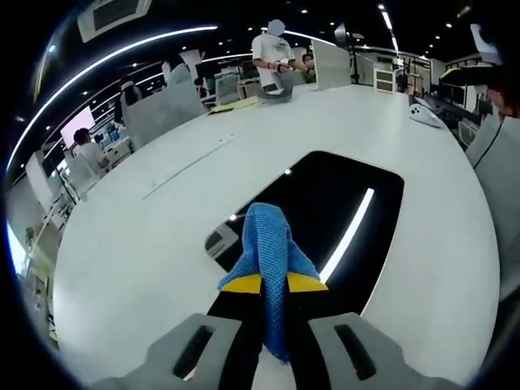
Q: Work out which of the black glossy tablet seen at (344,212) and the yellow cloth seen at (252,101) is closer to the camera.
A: the black glossy tablet
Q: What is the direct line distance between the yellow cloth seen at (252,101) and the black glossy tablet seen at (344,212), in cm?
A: 89.0 cm
